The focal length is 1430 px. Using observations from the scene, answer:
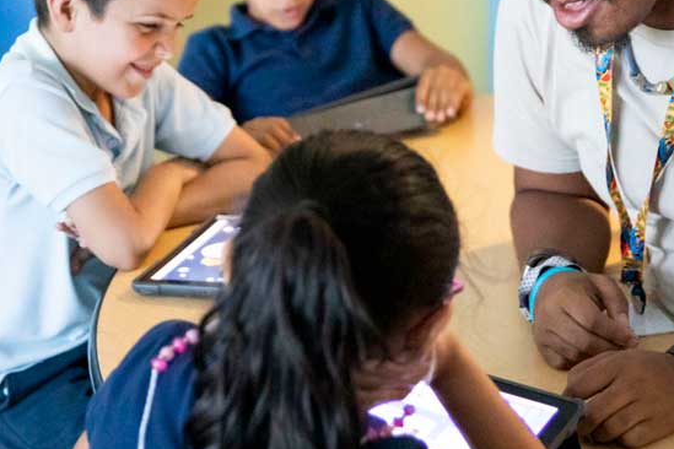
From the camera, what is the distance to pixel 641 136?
1563mm

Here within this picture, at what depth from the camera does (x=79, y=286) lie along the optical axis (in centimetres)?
192

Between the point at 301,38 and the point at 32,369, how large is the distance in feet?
3.22

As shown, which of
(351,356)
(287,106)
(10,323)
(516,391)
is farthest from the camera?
(287,106)

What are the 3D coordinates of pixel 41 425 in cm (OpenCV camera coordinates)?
(-38, 26, 188)

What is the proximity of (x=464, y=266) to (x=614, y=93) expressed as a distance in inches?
11.1

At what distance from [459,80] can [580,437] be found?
1.11 m

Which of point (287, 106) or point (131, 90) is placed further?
point (287, 106)

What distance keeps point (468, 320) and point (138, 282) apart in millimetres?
394

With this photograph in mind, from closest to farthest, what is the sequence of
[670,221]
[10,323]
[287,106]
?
[670,221] < [10,323] < [287,106]

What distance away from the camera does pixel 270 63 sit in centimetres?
265

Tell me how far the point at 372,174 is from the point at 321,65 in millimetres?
1680

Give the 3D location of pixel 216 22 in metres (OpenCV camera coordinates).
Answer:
(-0.29, -0.48, 3.40)

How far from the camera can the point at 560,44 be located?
1622mm

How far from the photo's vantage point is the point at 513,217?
1.72 metres

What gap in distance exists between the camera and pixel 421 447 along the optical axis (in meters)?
1.08

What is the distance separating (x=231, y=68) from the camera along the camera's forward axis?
104 inches

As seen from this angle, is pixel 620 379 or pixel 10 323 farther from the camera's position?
pixel 10 323

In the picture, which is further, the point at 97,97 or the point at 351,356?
the point at 97,97

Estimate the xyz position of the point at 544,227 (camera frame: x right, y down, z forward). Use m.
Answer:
(0.24, 0.00, 1.67)

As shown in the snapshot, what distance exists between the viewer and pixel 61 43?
1917 millimetres

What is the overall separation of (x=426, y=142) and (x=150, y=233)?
1.93 feet

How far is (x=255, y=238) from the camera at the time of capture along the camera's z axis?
0.99m
